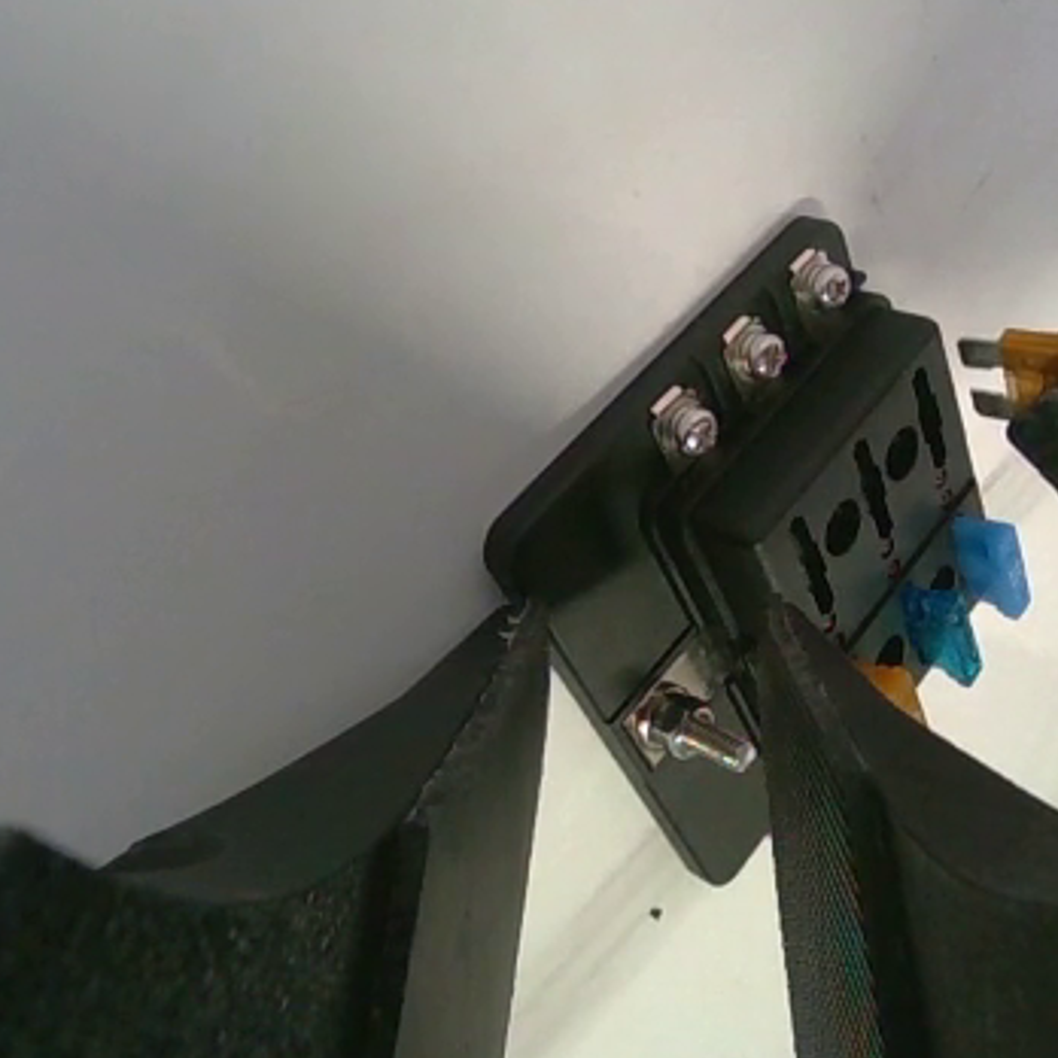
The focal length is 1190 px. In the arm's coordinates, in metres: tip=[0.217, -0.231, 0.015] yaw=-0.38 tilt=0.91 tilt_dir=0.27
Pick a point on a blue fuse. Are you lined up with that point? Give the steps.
Blue fuse: at (992, 567)
Going straight down, the gripper lands at: (595, 613)
Offset right in the image: about 0.059 m
Offset up in the image: about -0.007 m, after correcting for the viewing angle (in raw pixels, the point is above the landing spot)
Image right, in the arm's axes = (cos(yaw), sin(yaw)) = (cos(-0.38), sin(-0.38)) = (0.929, -0.371)
Image up, in the arm's axes = (-sin(yaw), cos(yaw)) = (0.371, 0.929)
Move = offset right * image right + offset up * image up = 0.059 * (0.929, -0.371) + (-0.007) * (0.371, 0.929) = (0.052, -0.028) m
Goal = tip + move = (0.217, -0.231) + (0.052, -0.028) = (0.269, -0.259) m
Length of the move = sqrt(0.052^2 + (-0.028)^2) = 0.059 m
Lined up (within 0.02 m)? 0.059 >= 0.02, so no
